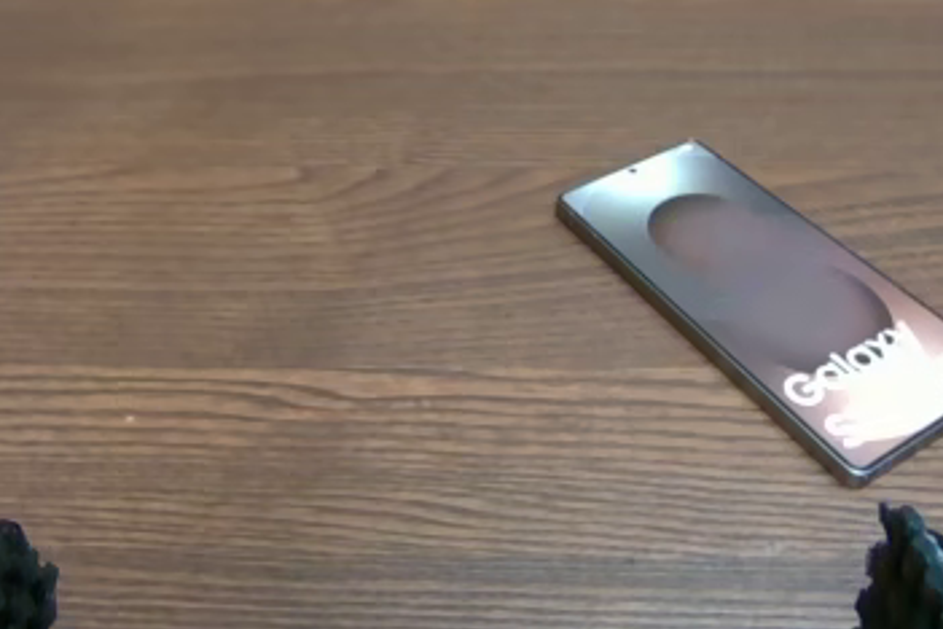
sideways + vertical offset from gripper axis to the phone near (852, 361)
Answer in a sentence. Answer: It's 133 mm right and 91 mm down.
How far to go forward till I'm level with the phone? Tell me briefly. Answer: 182 mm.
